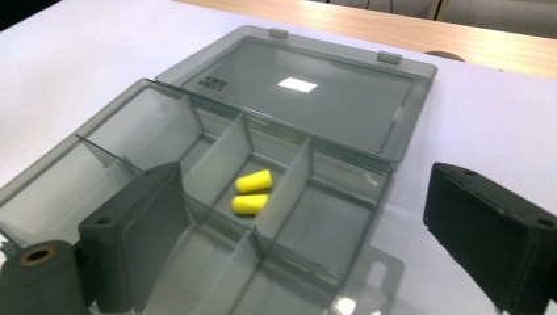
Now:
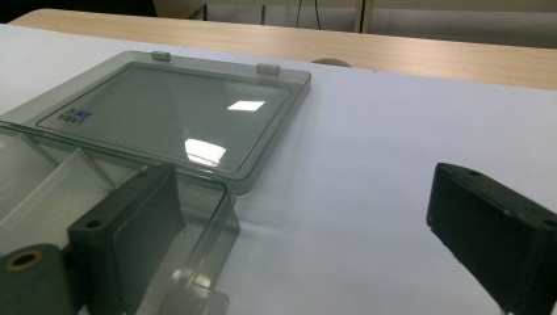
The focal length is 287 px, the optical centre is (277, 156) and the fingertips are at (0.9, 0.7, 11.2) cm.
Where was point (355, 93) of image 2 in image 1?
[480, 91]
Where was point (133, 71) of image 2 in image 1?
[250, 45]
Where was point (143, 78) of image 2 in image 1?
[261, 52]
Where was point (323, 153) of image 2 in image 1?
[452, 147]
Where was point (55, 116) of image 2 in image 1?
[195, 81]
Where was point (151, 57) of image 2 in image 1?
[268, 33]
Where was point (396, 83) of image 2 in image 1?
[525, 85]
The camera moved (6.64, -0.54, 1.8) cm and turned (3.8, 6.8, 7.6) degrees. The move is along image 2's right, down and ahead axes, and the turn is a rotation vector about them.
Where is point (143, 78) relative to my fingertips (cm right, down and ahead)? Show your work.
Match in image 1: (261, 52)
Lens distortion: small
Corrected for the turn = (261, 52) rotated by (-3.8, -6.8, -7.6) degrees = (215, 77)
Parallax in x = 215 − 143 = 72 px
Pixels from centre = 215 − 277 = -62 px
Depth = (focal length × move right − pixels from centre × move ahead) / parallax = (287 × 6.64 − (-62) × 1.8) / 72 = (1905.68 − (-111.6)) / 72 = 2017.28 / 72 = 28.0 cm
Right of the camera ≈ -13.2 cm
Down from the camera ≈ -7.8 cm
Offset = (right, down, depth) − fingertips = (-13.2, -7.8, 28.0) − (0.9, 0.7, 11.2) = (-14.1, -8.5, 16.8) cm
If I closed now, would that point be between the fingertips? no
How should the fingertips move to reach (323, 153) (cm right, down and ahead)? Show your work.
Match in image 1: (452, 147)
Lens distortion: small
Corrected for the turn = (452, 147) rotated by (-3.8, -6.8, -7.6) degrees = (407, 147)
Parallax in x = 407 − 323 = 84 px
Pixels from centre = 407 − 277 = 130 px
Depth = (focal length × move right − pixels from centre × move ahead) / parallax = (287 × 6.64 − 130 × 1.8) / 84 = (1905.68 − 234) / 84 = 1671.68 / 84 = 19.9 cm
Right of the camera = (x − centre x) × depth / focal length = (323 − 277) × 19.9 / 287 = 3.2 cm
Down from the camera = (y − centre y) × depth / focal length = (153 − 156) × 19.9 / 287 = -0.2 cm
Offset = (right, down, depth) − fingertips = (3.2, -0.2, 19.9) − (0.9, 0.7, 11.2) = (2.3, -0.9, 8.7) cm
If I closed now, would that point be between the fingertips? no
